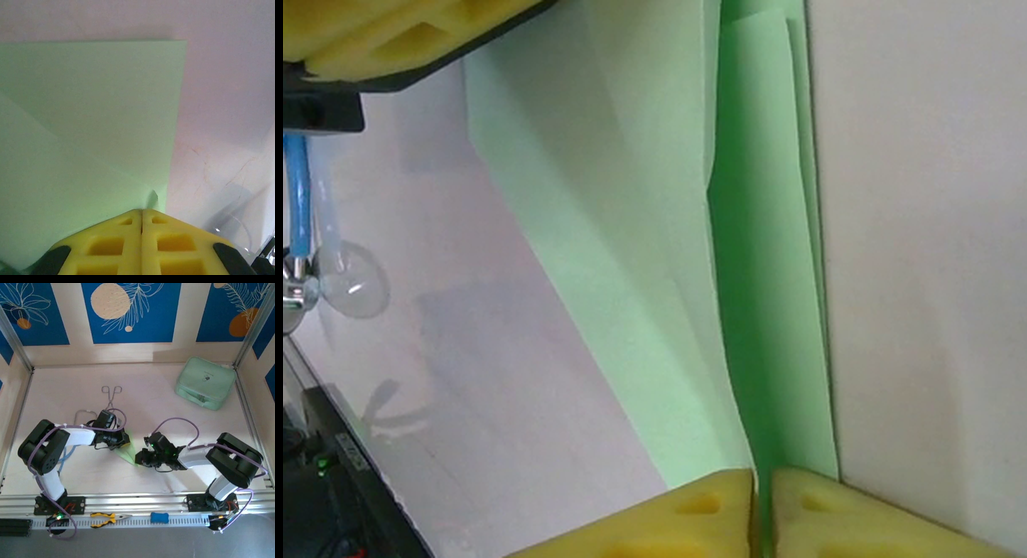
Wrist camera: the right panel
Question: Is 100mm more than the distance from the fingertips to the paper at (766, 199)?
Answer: yes

